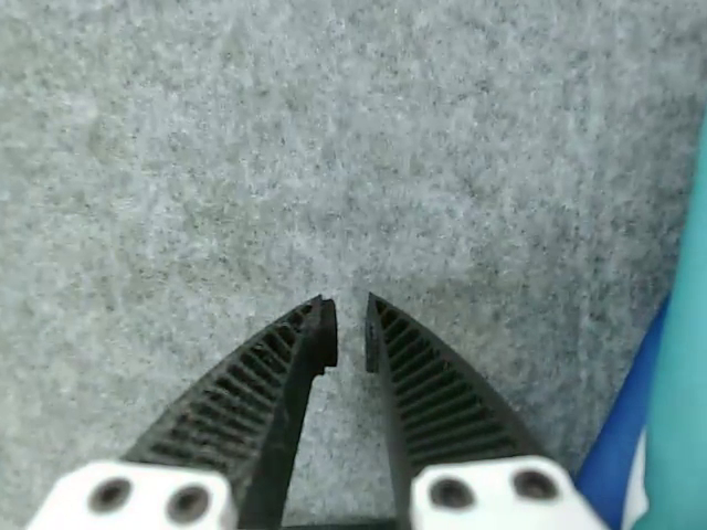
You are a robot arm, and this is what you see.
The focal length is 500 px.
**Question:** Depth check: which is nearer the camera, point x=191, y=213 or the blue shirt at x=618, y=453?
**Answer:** the blue shirt at x=618, y=453

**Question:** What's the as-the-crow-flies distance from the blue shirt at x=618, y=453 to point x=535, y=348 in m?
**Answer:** about 0.031m

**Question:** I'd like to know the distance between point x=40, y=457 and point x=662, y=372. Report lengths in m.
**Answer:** about 0.160m

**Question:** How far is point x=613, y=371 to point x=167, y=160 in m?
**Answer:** about 0.137m

